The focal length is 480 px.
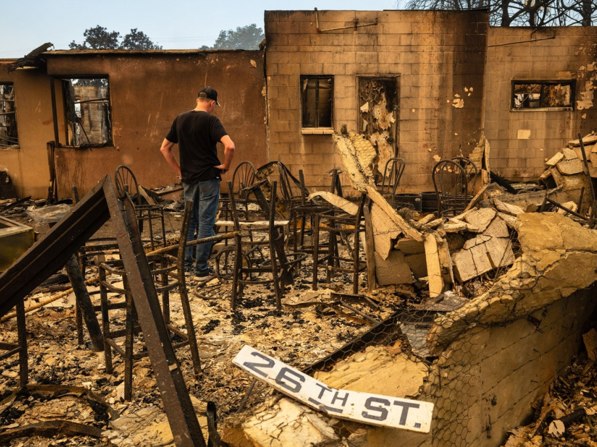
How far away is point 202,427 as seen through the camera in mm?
2678

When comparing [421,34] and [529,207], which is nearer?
[529,207]

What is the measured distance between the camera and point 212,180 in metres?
5.21

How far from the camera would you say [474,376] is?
2.73m

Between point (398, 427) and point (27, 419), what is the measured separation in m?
2.28

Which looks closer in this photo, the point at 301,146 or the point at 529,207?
the point at 529,207

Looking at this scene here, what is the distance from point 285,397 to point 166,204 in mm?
8058

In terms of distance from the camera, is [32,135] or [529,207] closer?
[529,207]

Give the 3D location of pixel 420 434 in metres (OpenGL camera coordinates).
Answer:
(0.60, -1.05, -2.35)

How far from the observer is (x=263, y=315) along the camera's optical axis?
14.8 ft

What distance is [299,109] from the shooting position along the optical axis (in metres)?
10.0

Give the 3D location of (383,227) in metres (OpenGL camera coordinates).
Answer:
(0.88, -0.04, -4.91)

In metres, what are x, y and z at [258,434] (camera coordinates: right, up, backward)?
(-0.17, -0.92, -2.08)

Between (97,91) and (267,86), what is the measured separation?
13.8 meters

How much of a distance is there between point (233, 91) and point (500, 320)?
866cm

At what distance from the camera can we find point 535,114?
10.5 m

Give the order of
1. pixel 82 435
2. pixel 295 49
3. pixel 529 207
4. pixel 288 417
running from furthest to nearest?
1. pixel 295 49
2. pixel 529 207
3. pixel 82 435
4. pixel 288 417

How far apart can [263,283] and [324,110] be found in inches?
258

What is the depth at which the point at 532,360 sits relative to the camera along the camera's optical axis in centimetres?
323

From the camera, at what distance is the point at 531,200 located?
6.03 metres

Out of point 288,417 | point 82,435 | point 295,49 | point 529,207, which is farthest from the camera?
point 295,49

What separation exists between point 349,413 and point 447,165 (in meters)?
9.24

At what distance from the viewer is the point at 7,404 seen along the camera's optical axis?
9.98ft
